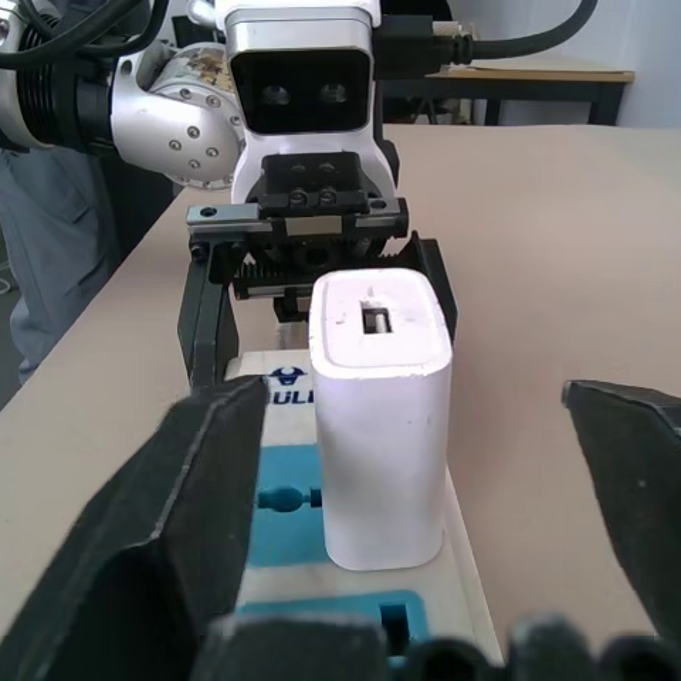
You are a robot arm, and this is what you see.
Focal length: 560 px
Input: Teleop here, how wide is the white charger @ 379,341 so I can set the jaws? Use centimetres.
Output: 2.4 centimetres
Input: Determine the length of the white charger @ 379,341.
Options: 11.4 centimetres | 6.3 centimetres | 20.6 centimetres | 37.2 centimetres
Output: 6.3 centimetres
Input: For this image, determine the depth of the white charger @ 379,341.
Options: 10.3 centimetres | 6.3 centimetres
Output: 10.3 centimetres
